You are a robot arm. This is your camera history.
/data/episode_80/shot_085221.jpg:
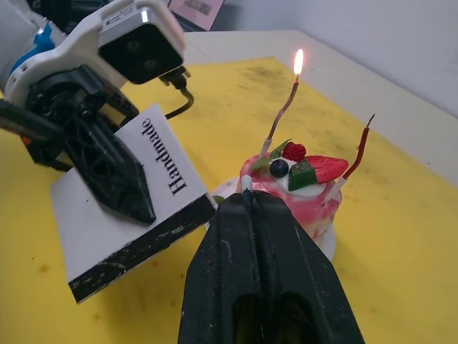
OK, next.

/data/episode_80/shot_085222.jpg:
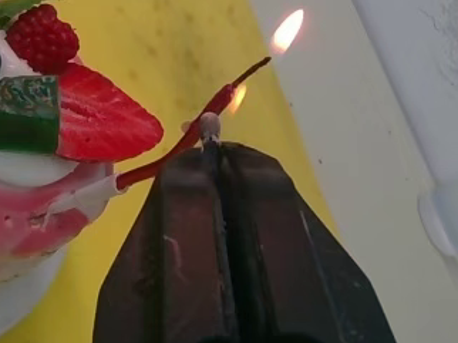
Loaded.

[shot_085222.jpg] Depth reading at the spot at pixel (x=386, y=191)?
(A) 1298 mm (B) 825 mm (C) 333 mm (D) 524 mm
D

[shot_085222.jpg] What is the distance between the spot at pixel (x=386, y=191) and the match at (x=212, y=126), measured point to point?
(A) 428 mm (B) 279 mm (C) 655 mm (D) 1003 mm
A

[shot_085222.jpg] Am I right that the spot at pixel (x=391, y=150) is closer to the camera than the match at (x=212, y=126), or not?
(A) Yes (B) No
B

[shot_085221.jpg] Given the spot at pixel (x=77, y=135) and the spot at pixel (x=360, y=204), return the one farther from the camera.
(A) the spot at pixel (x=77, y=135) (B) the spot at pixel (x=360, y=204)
B

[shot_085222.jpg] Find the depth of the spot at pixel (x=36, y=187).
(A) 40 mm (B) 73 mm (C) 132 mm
C

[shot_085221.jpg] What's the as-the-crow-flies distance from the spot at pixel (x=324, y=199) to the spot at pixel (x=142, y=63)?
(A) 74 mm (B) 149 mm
B

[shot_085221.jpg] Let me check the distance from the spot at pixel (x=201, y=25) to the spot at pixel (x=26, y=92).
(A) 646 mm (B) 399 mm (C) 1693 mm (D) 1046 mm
D

